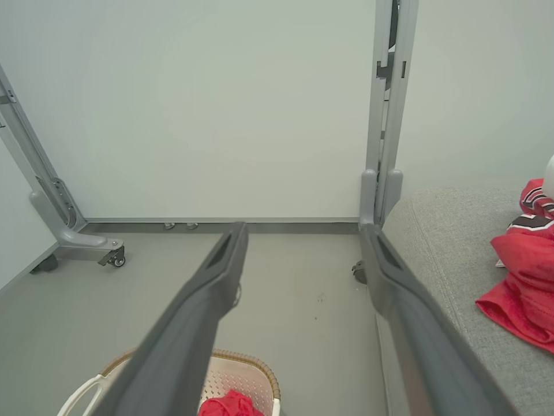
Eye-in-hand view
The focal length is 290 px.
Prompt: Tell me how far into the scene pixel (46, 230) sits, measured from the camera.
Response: 0.848m

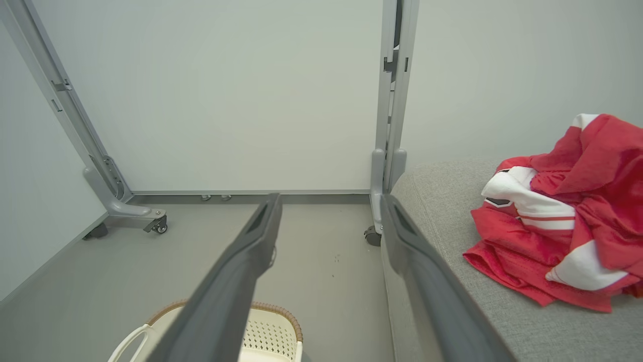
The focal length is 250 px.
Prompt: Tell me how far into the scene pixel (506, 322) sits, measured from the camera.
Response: 0.226m

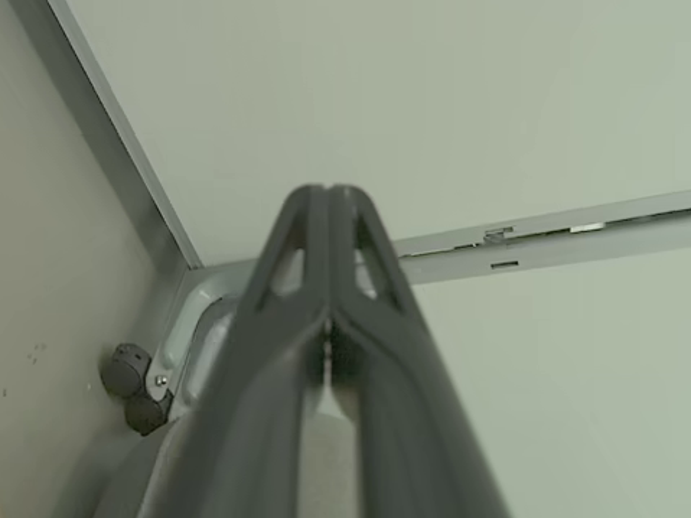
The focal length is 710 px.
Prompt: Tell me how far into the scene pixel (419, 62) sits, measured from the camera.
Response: 0.753m

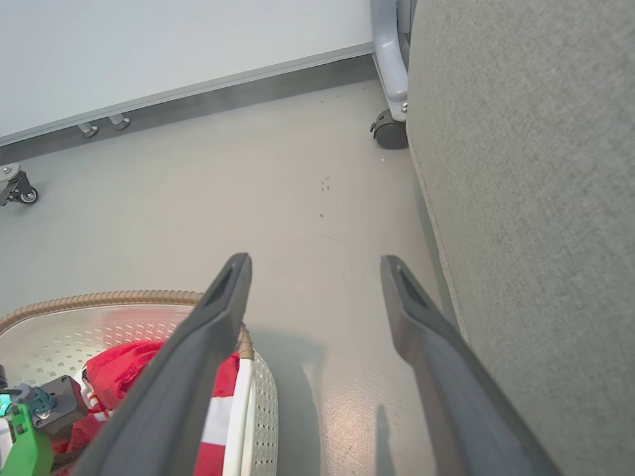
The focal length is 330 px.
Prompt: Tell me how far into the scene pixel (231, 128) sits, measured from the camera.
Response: 0.636m

